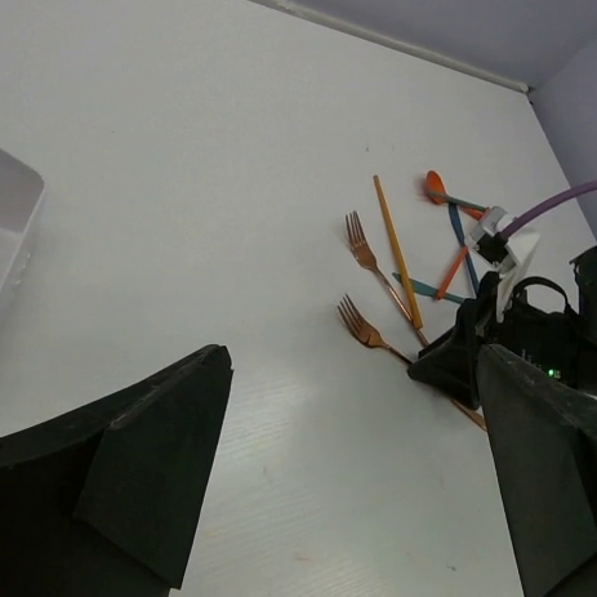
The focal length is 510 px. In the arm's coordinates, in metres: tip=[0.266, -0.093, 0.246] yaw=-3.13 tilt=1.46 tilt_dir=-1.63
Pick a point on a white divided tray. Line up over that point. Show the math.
White divided tray: at (0, 194)
Spot straight below the gripper: (157, 485)
Error right in the image ≈ -0.134 m
Error up in the image ≈ 0.146 m
Image right, in the arm's axes = (cos(yaw), sin(yaw)) = (cos(-3.13), sin(-3.13)) = (-1.000, -0.012)
Image up, in the arm's axes = (-sin(yaw), cos(yaw)) = (0.012, -1.000)
Move = error right × image right + error up × image up = -0.134 × (-1.000, -0.012) + 0.146 × (0.012, -1.000) = (0.136, -0.144) m
New position = tip + move = (0.266, -0.093) + (0.136, -0.144) = (0.402, -0.237) m
Length of the move = √(0.136² + (-0.144)²) = 0.198 m
Lined up before moving (within 0.02 m)? 0.198 ≥ 0.02, so no
